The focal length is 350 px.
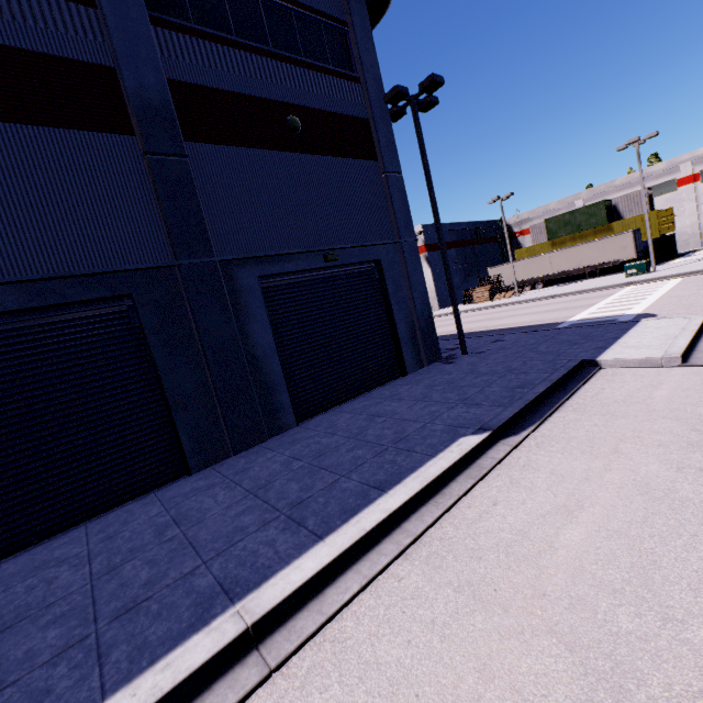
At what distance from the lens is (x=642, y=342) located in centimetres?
1002

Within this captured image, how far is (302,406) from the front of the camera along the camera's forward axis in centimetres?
1081

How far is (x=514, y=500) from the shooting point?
4.97m

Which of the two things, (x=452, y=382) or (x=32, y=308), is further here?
(x=452, y=382)

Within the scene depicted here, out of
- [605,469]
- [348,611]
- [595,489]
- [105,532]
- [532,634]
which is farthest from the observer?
[105,532]

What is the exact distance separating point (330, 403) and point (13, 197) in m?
8.80

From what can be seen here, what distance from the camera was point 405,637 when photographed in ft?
11.1

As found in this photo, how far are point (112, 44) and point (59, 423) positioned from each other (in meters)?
8.31

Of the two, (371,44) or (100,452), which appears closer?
(100,452)

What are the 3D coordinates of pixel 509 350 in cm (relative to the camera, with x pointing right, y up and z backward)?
(581, 2, -1295)

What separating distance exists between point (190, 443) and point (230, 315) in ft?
10.7

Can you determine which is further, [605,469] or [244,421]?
[244,421]

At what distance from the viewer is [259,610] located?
3.76 meters

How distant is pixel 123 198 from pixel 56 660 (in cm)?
814

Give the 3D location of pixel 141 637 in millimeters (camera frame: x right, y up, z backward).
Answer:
(-2282, -3104, -3812)

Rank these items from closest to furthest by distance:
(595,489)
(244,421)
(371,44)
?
(595,489), (244,421), (371,44)

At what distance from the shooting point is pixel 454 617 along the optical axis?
11.3ft

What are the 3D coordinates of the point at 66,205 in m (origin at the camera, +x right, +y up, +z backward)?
(-5.87, 3.00, -7.24)

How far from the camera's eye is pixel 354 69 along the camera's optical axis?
12.7m

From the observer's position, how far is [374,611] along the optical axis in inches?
147

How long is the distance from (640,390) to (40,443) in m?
12.5

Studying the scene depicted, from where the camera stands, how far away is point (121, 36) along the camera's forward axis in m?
7.85

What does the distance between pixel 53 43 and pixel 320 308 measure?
8269 millimetres
